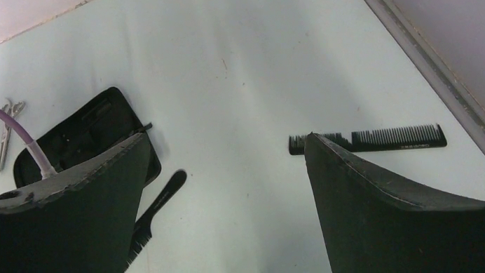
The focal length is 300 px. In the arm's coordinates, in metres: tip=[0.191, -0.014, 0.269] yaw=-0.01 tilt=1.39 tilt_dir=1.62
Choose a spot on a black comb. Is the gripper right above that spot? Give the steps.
Black comb: pixel (420, 136)
Spot straight below the gripper: (288, 217)
Gap right in the picture ≈ 0.169 m
Gap up in the picture ≈ 0.088 m
Picture right, in the arm's axes = (cos(yaw), sin(yaw)) = (cos(-0.01), sin(-0.01)) = (1.000, -0.010)
Picture up, in the arm's axes = (-sin(yaw), cos(yaw)) = (0.010, 1.000)
Move = gap right * picture right + gap up * picture up = 0.169 * (1.000, -0.010) + 0.088 * (0.010, 1.000) = (0.170, 0.086) m
New position = tip + move = (0.191, -0.014) + (0.170, 0.086) = (0.361, 0.072) m
Length of the move = sqrt(0.170^2 + 0.086^2) = 0.191 m
Lined up (within 0.02 m)? 0.191 >= 0.02, so no
